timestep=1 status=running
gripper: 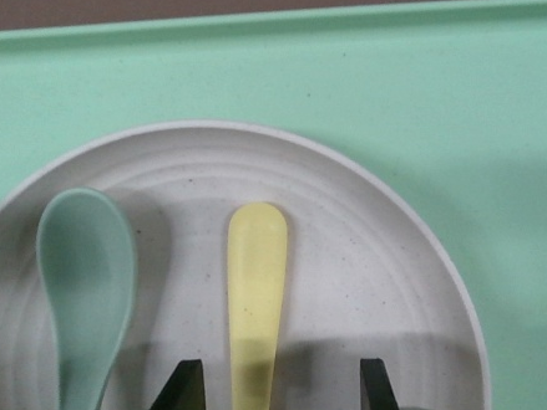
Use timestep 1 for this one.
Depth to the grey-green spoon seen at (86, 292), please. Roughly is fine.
~7 inches
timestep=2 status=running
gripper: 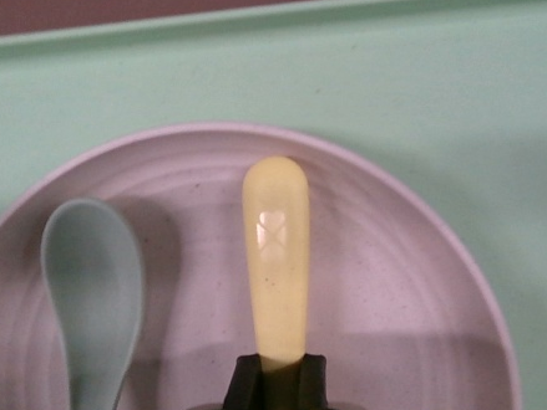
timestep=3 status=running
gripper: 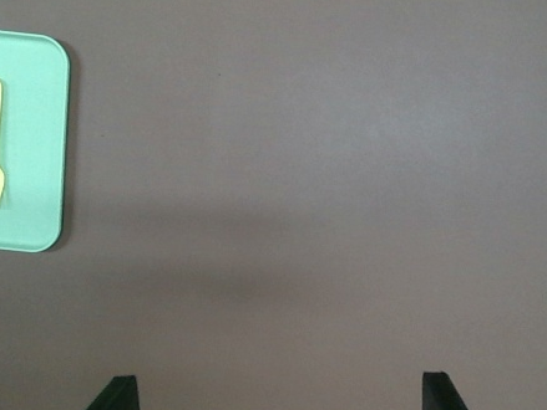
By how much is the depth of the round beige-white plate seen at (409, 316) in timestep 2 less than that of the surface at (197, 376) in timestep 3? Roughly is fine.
18 inches
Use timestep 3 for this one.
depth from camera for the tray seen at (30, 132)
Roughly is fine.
~24 inches
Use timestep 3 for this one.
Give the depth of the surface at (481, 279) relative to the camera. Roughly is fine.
~23 inches
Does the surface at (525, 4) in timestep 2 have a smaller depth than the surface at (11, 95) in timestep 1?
yes
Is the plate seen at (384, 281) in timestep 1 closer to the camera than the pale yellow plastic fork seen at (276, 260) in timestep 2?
no
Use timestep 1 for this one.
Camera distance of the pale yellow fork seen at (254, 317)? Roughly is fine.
~7 inches
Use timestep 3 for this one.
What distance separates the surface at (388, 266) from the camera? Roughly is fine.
~24 inches
